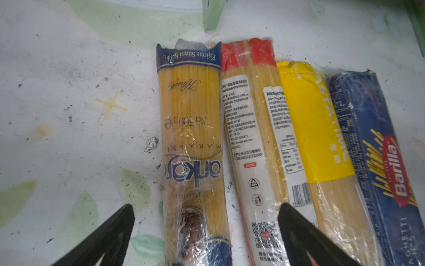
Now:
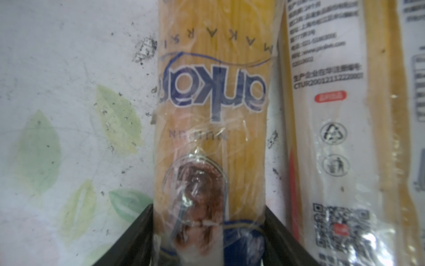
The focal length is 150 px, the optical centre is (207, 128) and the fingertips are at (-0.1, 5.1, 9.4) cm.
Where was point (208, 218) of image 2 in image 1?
[198, 239]
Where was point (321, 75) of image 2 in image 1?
[245, 154]
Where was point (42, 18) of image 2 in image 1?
[89, 133]
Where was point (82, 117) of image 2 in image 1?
[113, 190]
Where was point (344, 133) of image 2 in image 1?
[258, 183]
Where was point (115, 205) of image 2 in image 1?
[135, 247]
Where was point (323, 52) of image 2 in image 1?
[244, 143]
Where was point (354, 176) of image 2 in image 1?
[265, 204]
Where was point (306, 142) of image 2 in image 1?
[243, 189]
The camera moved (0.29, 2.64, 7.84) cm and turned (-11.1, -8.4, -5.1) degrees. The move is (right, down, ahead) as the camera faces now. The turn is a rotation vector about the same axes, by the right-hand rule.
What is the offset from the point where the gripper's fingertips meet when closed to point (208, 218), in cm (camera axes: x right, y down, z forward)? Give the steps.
In image 1: (198, 239)
Lens distortion: small, but non-square pixels can throw off triangulation
Depth ≈ 6.5 cm
Right of the camera ≈ 0.1 cm
Down from the camera ≈ 3.7 cm
Offset = (right, down, depth) - fingertips = (0.1, 3.7, 6.5) - (-0.1, 5.1, 9.4) = (0.2, -1.4, -2.9) cm
Between the fingers? no
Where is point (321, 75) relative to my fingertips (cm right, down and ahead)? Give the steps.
In image 1: (245, 154)
Lens distortion: small, but non-square pixels can throw off triangulation
Depth ≈ 7.9 cm
Right of the camera ≈ 6.1 cm
Down from the camera ≈ -2.6 cm
Offset = (right, down, depth) - fingertips = (6.1, -2.6, 7.9) - (-0.1, 5.1, 9.4) = (6.2, -7.7, -1.5) cm
Between the fingers? no
